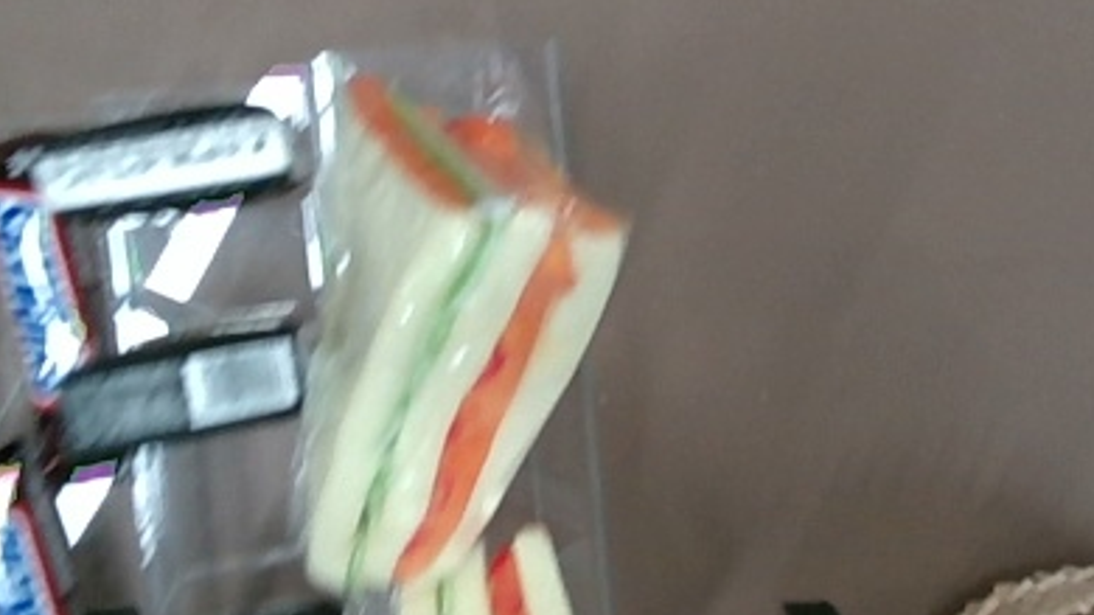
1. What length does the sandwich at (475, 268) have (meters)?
0.130
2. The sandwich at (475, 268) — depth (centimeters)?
23.2
